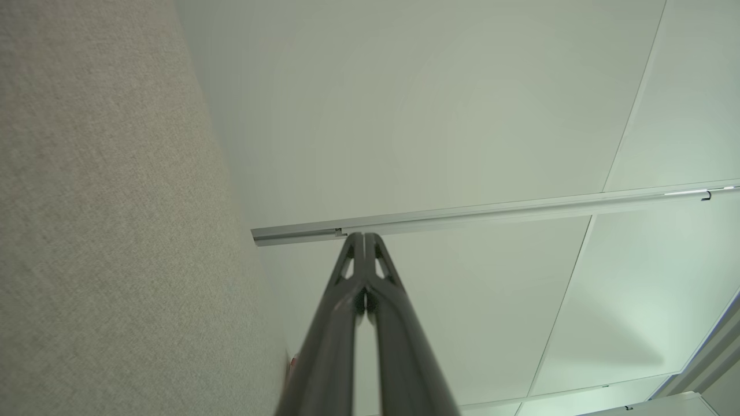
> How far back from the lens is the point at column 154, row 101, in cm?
23.5 cm
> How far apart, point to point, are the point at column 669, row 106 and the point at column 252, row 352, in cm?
87.1 cm
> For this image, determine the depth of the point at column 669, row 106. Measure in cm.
54.0 cm
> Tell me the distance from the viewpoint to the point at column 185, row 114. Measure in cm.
28.3 cm
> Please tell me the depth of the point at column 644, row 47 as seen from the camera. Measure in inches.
19.4 in
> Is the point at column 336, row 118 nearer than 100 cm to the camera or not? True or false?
true
